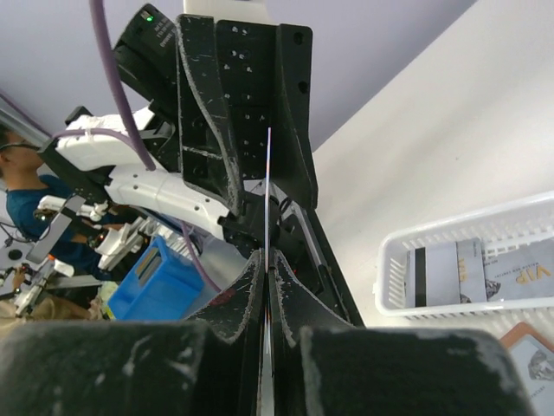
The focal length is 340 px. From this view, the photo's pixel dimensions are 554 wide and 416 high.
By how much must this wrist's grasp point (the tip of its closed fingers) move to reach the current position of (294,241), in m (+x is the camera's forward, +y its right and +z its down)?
(0.405, 0.033, 0.029)

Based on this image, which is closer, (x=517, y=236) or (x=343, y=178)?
(x=517, y=236)

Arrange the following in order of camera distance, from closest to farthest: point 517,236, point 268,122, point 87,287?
point 268,122, point 517,236, point 87,287

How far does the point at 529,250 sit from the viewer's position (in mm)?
325

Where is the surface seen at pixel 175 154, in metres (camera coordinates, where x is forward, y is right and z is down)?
(0.344, -0.103, -0.057)

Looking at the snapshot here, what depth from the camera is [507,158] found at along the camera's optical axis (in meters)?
0.401

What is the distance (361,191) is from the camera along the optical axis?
22.00 inches

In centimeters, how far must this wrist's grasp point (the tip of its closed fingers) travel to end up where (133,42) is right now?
21.1

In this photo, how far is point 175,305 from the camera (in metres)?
0.724

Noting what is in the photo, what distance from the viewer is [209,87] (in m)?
0.184

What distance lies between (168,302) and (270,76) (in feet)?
2.004

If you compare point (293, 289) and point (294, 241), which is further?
point (294, 241)

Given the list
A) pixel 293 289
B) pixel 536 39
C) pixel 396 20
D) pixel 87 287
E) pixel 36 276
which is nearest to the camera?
pixel 293 289

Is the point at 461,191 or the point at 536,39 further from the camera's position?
the point at 536,39

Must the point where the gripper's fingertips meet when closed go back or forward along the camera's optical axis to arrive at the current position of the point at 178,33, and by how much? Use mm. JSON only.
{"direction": "forward", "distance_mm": 42}

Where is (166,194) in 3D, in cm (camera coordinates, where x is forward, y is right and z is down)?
(49.9, -16.2, -2.4)

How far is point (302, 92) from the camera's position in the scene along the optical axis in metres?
0.207

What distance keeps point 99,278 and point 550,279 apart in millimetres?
1748

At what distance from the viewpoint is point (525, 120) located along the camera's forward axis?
1.352 ft

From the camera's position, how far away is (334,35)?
69.1cm

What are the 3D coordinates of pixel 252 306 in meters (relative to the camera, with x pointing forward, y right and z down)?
(0.085, -0.006, 0.024)

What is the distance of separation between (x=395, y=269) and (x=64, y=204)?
68.6cm

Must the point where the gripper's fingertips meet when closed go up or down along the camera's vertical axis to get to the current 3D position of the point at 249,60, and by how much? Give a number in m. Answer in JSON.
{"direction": "up", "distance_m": 0.116}

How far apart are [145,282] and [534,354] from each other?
653 mm

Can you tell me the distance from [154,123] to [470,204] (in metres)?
0.373

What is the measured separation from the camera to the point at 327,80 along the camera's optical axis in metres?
0.740

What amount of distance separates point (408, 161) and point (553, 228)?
0.739 feet
